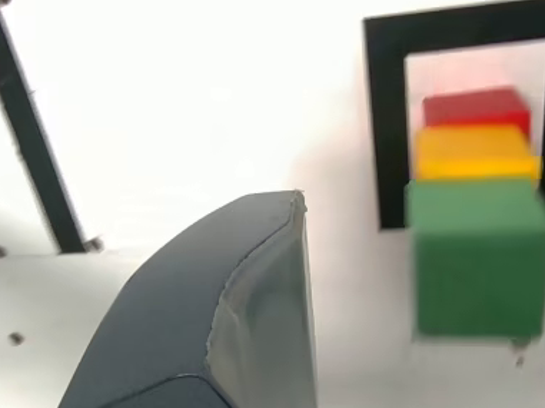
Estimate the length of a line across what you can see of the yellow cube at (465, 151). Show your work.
Physical span ~ 4.1 cm
Endpoints: (415, 151), (532, 153)
Span in pixels = sqrt((532 - 415)**2 + (153 - 151)**2) = 117 px
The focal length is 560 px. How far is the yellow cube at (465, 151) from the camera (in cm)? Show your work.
Depth = focal length * physical span / span in pixels = 560 * 4.1 / 117 = 19.6 cm
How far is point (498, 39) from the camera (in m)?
0.243
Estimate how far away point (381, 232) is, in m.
0.296
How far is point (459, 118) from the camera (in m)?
0.226
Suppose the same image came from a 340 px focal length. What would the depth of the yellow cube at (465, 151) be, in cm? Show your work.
Depth = focal length * physical span / span in pixels = 340 * 4.1 / 117 = 11.9 cm
